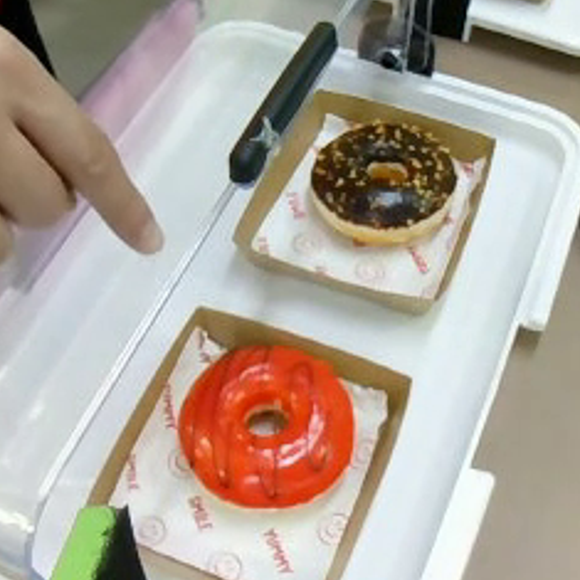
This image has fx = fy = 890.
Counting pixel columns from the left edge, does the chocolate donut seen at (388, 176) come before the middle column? no
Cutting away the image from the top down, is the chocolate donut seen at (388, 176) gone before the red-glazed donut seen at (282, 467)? yes
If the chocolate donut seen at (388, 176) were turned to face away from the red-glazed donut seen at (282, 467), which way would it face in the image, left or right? right
